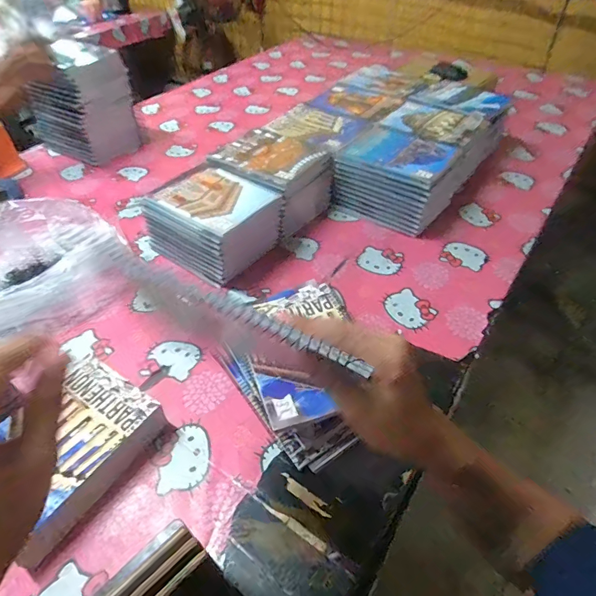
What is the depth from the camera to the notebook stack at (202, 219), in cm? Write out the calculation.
Edge pixels: (141, 208), (282, 208)
True span parallel to the image plane ≈ 25.6 cm
Span in the image = 282 - 141 = 141 px
Focal length ≈ 410 px
Distance from the camera = focal length * true span / span in the image = 410 * 25.6 / 141 = 74.4 cm
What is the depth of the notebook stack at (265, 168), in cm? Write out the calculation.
Edge pixels: (242, 136), (320, 215)
True span parallel to the image plane ≈ 22.4 cm
Span in the image = sqrt((320 - 242)^2 + (215 - 136)^2) = 111 px
Distance from the camera = focal length * true span / span in the image = 410 * 22.4 / 111 = 82.7 cm
